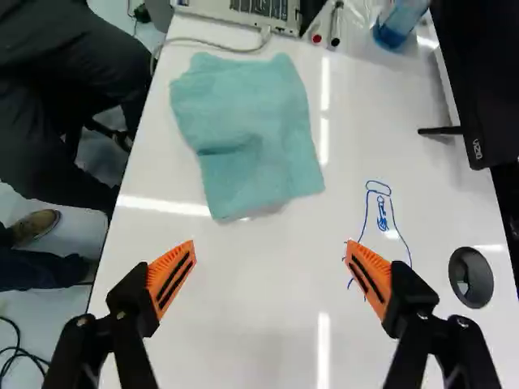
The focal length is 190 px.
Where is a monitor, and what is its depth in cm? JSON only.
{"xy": [478, 73], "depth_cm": 28.9}
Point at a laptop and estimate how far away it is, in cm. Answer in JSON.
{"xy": [242, 13], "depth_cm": 33.1}
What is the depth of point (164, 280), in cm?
12.8
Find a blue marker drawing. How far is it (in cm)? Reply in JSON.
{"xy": [383, 215], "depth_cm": 28.9}
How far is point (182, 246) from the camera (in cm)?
16.4
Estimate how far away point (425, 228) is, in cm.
29.6
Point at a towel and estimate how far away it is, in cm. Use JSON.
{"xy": [248, 134], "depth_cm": 24.1}
